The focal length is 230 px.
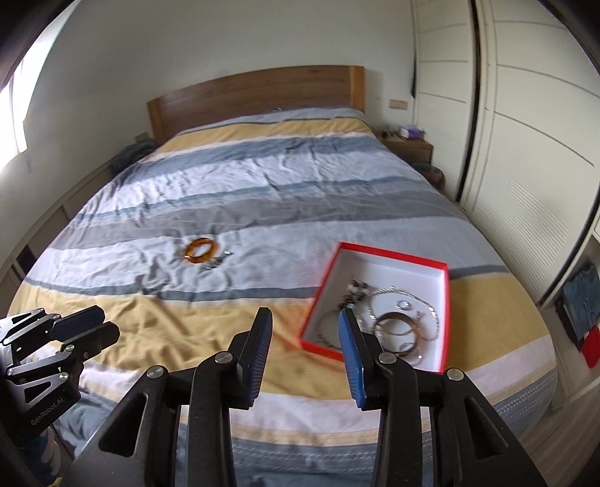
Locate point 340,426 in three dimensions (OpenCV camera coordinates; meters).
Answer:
(0.043, 0.208, 0.222)

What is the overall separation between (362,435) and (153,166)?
160.4cm

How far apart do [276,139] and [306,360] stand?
1.222m

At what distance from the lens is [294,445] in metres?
0.204

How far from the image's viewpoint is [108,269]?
0.454m

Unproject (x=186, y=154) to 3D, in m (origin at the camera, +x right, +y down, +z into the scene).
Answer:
(-0.736, -0.624, 1.203)

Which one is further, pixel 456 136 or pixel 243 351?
pixel 456 136

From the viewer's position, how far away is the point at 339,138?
1180 millimetres

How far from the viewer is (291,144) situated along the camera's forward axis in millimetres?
1116

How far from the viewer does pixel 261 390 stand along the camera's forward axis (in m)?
0.267

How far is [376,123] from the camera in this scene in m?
1.739

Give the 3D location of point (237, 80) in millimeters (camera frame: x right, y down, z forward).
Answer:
(-540, -1386, 1395)

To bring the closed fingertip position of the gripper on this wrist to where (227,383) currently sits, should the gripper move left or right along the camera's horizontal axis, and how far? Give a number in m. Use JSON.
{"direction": "left", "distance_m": 0.027}

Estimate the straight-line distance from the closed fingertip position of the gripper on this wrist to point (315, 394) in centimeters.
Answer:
19.7

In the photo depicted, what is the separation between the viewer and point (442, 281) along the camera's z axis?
0.361 m

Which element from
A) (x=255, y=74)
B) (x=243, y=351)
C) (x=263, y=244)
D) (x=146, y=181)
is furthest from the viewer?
(x=255, y=74)

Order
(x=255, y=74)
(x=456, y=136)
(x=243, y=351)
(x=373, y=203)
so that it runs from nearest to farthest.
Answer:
(x=243, y=351) < (x=373, y=203) < (x=456, y=136) < (x=255, y=74)

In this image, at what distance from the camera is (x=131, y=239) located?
1.820 ft

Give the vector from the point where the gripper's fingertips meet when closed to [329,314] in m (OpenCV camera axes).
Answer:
(0.037, 0.056, 0.225)

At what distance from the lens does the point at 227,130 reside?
1.329 metres

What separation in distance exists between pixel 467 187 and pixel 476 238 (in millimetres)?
1041

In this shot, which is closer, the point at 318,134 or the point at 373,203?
the point at 373,203

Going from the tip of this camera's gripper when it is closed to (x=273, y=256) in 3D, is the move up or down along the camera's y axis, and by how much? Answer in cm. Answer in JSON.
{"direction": "up", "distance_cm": 3.4}

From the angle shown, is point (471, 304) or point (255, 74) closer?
point (471, 304)

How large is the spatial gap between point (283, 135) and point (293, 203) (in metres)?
0.885

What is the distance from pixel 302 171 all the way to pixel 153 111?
1771mm

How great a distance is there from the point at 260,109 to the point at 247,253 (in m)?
1.620
